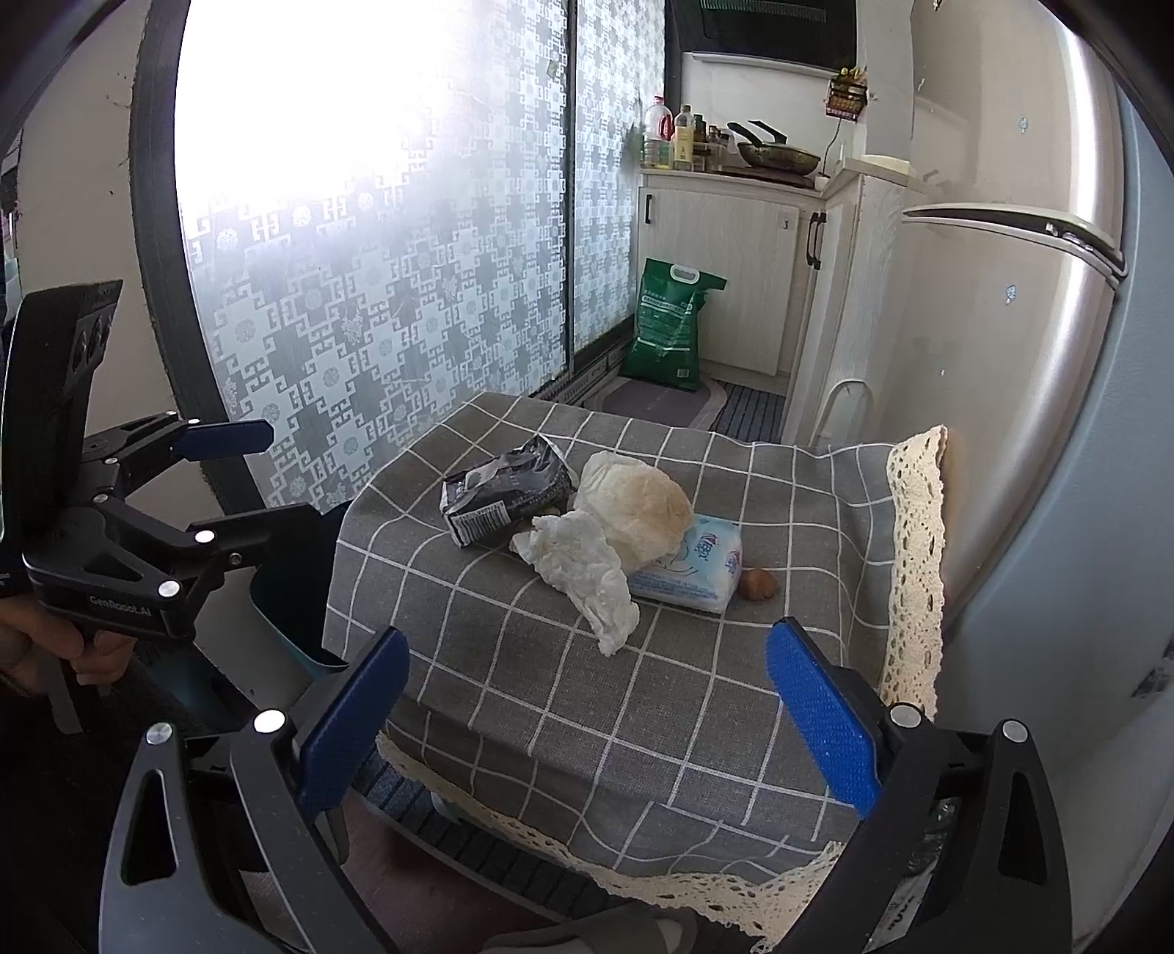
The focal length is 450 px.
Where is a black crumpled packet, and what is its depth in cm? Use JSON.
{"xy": [507, 487], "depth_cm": 23.9}
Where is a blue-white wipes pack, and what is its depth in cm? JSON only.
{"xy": [690, 569], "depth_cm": 21.6}
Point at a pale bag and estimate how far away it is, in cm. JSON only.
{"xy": [634, 505], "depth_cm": 22.3}
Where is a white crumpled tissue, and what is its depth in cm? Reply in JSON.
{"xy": [587, 573], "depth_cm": 19.5}
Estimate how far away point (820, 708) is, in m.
0.08
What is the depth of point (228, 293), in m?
0.36
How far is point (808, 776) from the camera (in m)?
0.14
